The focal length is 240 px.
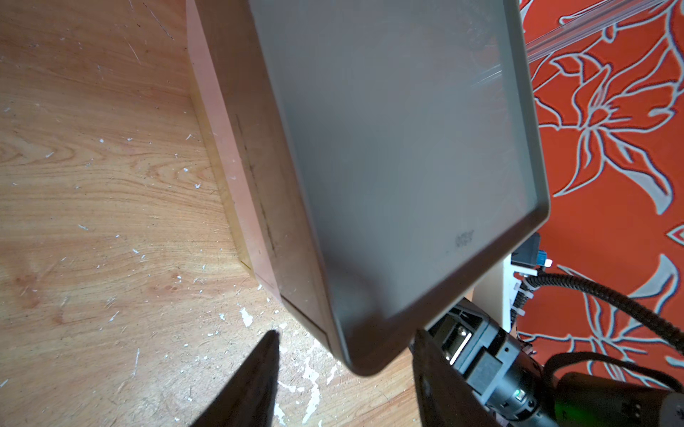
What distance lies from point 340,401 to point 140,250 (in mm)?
297

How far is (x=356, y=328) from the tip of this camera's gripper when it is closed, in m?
0.009

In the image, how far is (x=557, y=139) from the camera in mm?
600

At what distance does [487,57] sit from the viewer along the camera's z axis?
0.14 m

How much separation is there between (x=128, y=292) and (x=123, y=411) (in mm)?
96

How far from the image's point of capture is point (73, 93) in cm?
20.0

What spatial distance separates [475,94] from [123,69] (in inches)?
11.57

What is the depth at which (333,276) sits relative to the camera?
0.282 feet

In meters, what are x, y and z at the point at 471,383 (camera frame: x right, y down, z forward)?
(0.103, 0.136, 0.197)

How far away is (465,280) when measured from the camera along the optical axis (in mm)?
123

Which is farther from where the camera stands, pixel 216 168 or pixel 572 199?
pixel 572 199

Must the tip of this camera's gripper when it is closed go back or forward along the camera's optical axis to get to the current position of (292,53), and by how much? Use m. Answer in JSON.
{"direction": "back", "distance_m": 0.017}

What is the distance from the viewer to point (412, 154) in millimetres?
105

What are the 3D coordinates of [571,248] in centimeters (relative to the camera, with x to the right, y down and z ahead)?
(55.1, 9.5, 58.1)

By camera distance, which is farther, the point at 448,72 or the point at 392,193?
the point at 448,72

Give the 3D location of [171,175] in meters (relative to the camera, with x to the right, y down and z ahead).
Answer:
(-0.171, -0.029, 0.234)

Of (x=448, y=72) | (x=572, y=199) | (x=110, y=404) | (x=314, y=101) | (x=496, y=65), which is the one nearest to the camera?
(x=314, y=101)

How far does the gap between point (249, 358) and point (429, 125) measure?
11.3 centimetres

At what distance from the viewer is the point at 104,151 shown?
0.21 metres

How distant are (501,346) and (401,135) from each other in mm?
197

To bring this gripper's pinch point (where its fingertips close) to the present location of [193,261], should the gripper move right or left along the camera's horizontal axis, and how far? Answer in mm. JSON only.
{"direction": "left", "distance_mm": 154}

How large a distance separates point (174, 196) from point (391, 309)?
0.24 m

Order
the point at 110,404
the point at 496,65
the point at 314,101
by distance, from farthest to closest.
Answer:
the point at 110,404
the point at 496,65
the point at 314,101

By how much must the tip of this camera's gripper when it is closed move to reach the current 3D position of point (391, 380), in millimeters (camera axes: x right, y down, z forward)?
(72, 205, 279)

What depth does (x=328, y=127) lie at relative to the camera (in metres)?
0.08

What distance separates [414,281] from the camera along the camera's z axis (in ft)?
0.35

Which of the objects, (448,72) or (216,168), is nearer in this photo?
(448,72)
